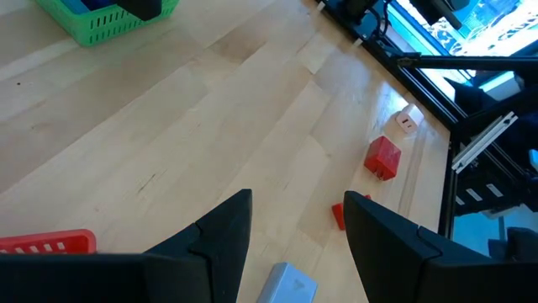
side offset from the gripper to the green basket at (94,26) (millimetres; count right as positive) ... -190
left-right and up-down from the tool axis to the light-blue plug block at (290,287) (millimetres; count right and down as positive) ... 8, 159
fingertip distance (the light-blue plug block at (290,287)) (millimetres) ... 194
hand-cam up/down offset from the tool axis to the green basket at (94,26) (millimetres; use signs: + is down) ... -84
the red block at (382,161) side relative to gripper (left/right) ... right
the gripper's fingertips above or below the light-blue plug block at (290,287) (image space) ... above
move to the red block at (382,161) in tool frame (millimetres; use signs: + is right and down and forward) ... 156, 95, 288
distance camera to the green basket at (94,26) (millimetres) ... 272
